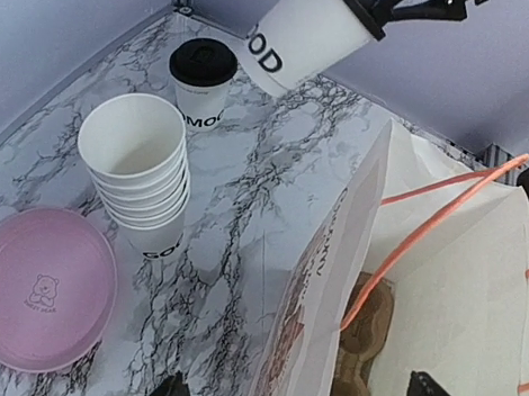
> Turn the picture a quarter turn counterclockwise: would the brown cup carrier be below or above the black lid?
above
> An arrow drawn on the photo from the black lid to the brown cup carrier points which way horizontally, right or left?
right
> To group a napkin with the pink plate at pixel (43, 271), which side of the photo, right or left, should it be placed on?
left
